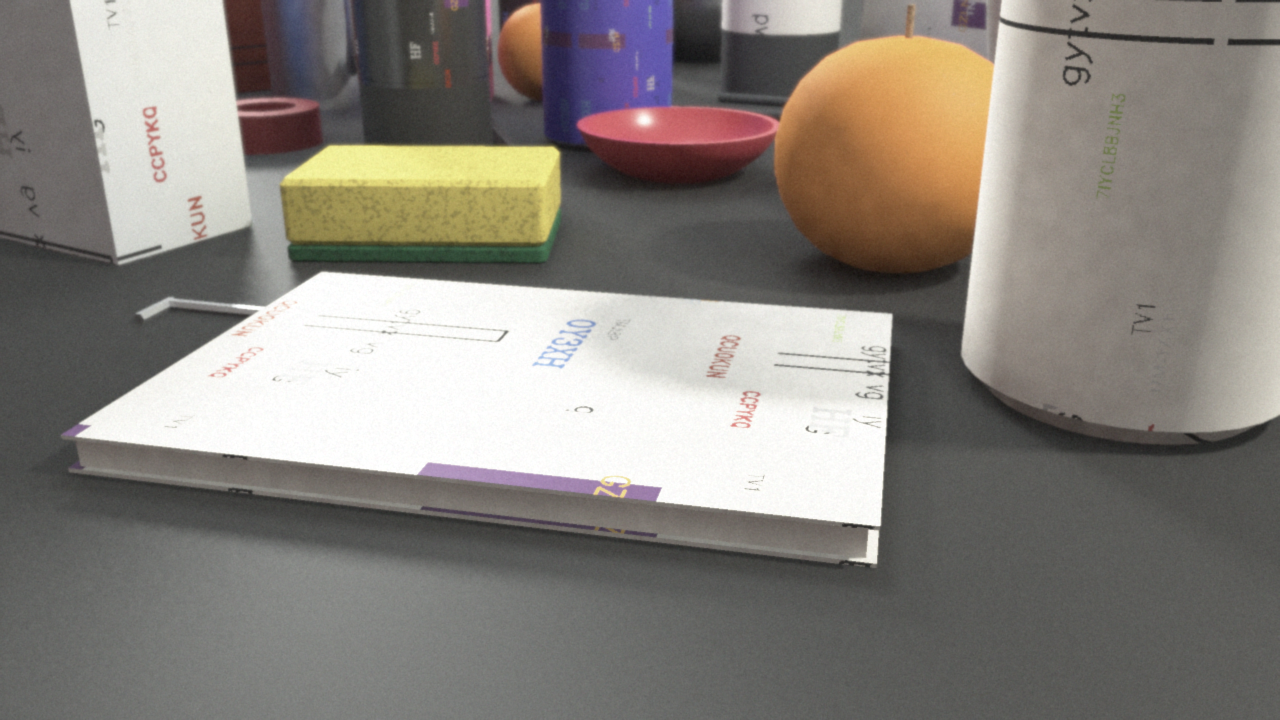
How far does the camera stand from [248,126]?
0.551m

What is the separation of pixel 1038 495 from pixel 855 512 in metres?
0.050

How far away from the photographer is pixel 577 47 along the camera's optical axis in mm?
539

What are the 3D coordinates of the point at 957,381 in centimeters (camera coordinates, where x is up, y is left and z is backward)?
(-0.6, -8.3, -29.3)

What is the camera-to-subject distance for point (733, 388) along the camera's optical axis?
0.873 feet

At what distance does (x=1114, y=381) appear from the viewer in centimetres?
25.0

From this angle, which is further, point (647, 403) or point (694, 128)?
point (694, 128)

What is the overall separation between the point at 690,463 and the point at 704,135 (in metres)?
0.341

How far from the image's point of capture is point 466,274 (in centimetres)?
37.8

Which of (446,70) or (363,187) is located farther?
(446,70)

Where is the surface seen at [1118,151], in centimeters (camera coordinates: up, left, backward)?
(4.4, -10.0, -23.5)

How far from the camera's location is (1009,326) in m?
0.265

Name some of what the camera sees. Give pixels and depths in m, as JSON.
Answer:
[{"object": "book", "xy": [531, 413], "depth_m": 0.253}, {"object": "hex key", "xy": [194, 307], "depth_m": 0.341}]

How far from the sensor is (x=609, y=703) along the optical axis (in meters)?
0.175

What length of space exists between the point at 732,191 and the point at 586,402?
0.247 metres

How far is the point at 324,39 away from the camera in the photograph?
0.662 m

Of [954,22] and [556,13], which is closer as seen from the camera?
[556,13]

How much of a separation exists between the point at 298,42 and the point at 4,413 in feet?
1.444
